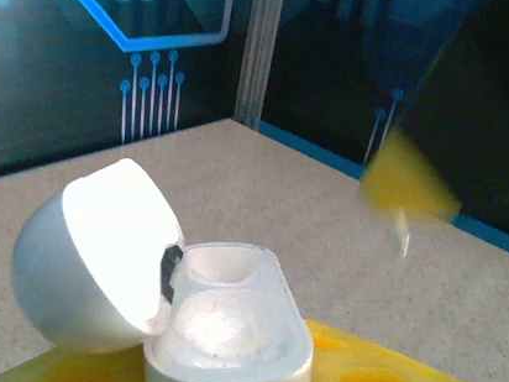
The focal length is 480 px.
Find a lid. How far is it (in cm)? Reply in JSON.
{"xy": [92, 262], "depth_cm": 4.9}
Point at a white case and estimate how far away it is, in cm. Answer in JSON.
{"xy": [227, 361], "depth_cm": 5.4}
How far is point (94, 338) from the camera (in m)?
0.052
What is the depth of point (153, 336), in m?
0.058
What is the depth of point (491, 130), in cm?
14.7
